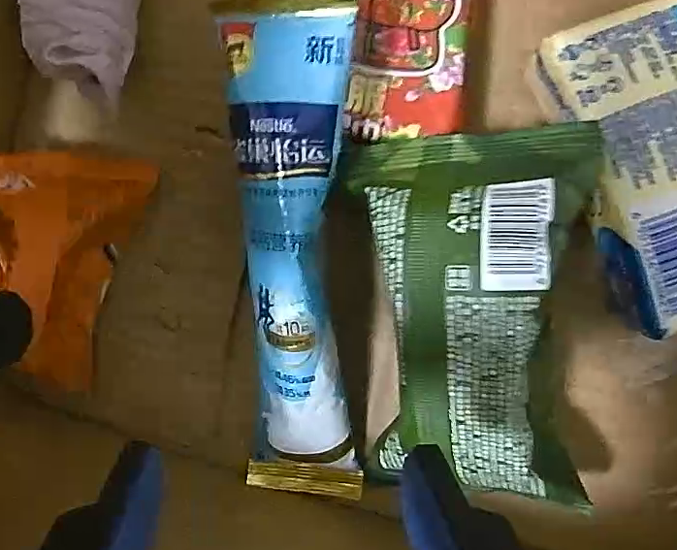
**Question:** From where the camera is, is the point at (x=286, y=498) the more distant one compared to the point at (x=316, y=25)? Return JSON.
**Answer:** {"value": true}

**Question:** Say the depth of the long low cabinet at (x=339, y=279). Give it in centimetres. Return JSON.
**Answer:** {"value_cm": null}

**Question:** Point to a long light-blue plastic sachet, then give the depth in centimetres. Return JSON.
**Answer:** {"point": [290, 229], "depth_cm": 16.4}

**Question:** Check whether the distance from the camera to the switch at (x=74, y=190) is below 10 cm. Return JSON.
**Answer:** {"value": null}

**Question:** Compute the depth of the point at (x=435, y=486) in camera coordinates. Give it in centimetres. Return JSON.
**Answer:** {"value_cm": 10.0}

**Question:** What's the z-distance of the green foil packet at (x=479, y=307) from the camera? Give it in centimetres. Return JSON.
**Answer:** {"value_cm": 14.3}

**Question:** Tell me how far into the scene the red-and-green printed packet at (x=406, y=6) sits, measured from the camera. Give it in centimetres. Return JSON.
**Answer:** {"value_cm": 17.3}

